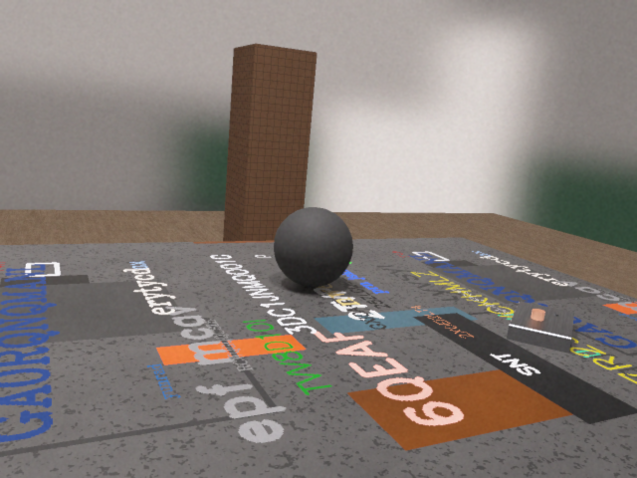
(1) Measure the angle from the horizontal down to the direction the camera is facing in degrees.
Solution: 12
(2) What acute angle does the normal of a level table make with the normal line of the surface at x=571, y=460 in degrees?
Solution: 0
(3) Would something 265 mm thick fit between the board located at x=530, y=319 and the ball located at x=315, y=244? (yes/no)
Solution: no
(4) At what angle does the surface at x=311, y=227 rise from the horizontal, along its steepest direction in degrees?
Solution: 50
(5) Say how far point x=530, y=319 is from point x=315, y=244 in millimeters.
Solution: 168
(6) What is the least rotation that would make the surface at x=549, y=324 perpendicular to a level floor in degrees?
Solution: 89
